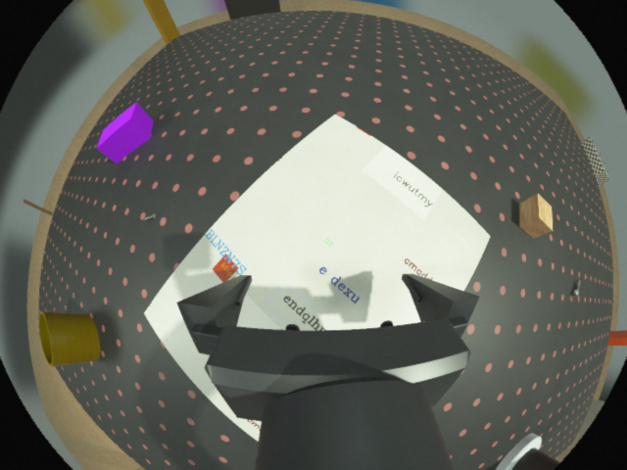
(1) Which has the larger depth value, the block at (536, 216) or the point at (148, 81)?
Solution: The point at (148, 81)
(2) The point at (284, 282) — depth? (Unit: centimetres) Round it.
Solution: 16 cm
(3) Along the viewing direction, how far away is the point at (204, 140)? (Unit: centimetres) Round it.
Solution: 21 cm
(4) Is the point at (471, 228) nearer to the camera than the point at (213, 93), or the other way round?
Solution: The point at (471, 228)
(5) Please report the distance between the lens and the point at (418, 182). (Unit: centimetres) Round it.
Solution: 18 cm
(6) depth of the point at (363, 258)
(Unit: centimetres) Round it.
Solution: 16 cm
